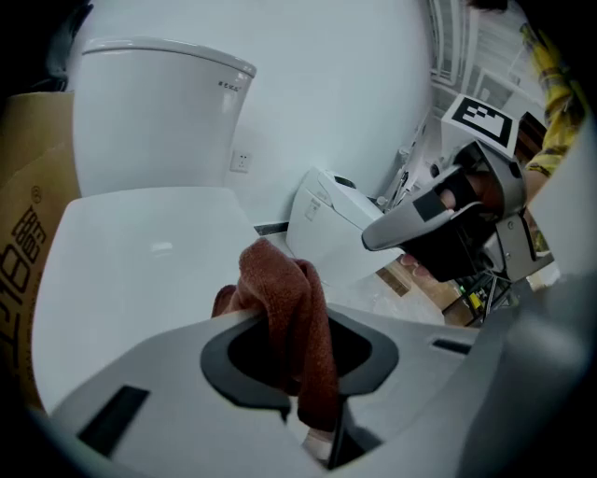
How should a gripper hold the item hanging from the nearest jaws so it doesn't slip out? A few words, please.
Pinch a thick fold firmly
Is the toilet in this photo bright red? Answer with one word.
No
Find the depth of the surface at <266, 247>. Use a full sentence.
The camera sees the surface at <266, 247> at a depth of 9.0 centimetres.
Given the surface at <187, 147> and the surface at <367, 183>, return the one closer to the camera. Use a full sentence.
Looking at the surface at <187, 147> and the surface at <367, 183>, the camera sits closer to the surface at <187, 147>.
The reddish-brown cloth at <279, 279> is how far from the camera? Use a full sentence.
From where the picture was taken, the reddish-brown cloth at <279, 279> is about 8.0 centimetres away.
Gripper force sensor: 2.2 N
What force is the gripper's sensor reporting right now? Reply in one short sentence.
The gripper's sensor reports a force of 2.2 N.
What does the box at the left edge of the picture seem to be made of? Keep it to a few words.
Brown cardboard
